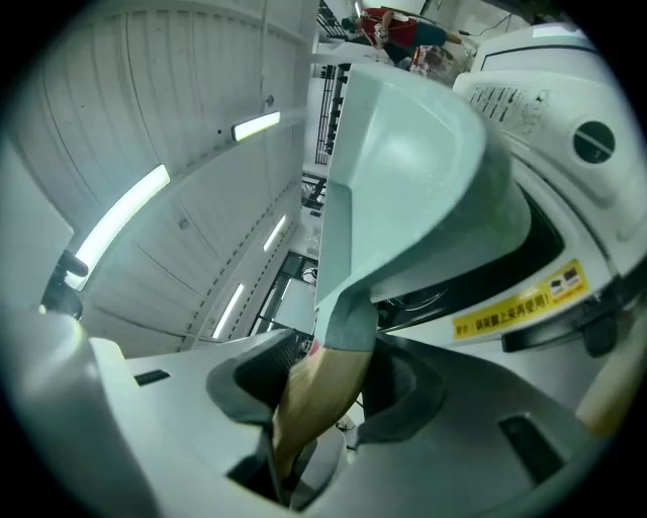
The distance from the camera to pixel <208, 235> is 210 cm.
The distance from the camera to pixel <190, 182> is 128 cm.
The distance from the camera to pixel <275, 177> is 334 cm.
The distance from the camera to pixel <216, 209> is 209 cm.
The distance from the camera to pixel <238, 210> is 262 cm.
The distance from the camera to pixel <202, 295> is 233 cm.
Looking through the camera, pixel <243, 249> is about 308 cm away.
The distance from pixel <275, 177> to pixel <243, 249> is 186 cm.
